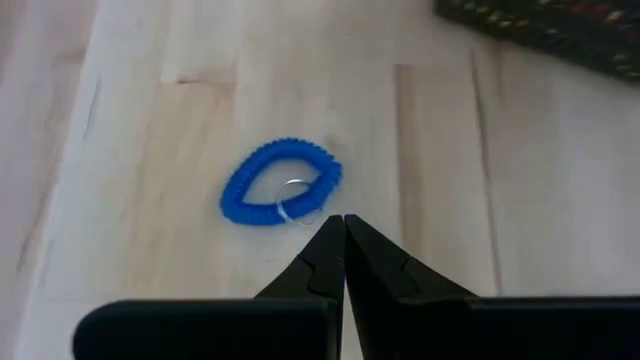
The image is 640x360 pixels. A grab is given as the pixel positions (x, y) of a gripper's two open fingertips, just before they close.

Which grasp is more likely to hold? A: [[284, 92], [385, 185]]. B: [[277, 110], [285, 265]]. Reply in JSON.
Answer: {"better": "B", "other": "misses"}

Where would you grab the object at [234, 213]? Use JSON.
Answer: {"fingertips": [[206, 231], [351, 145]]}

